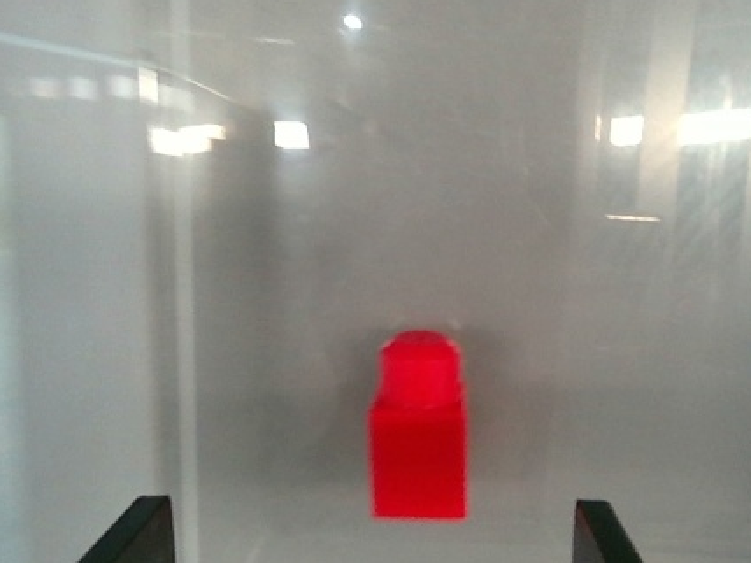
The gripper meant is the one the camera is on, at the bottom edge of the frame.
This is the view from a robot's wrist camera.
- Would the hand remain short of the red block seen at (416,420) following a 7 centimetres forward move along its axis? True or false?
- false
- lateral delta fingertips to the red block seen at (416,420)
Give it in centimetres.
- It's 1.0 centimetres to the right.
